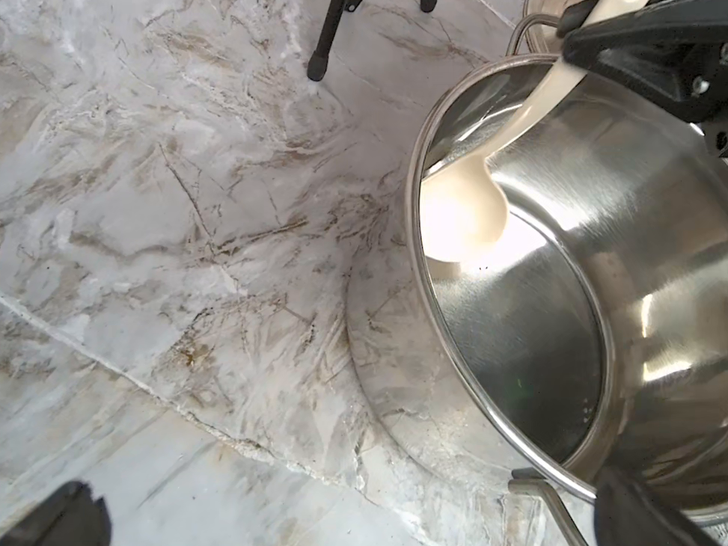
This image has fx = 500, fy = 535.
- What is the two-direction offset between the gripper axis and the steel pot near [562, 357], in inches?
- right by 7.2 in, then down by 8.3 in
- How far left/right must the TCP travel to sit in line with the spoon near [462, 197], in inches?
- right by 3.0 in
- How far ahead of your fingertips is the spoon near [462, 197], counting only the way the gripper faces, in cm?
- around 25.7 cm
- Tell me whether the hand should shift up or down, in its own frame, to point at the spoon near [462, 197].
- down
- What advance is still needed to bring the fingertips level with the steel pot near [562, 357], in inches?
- around 10.9 in
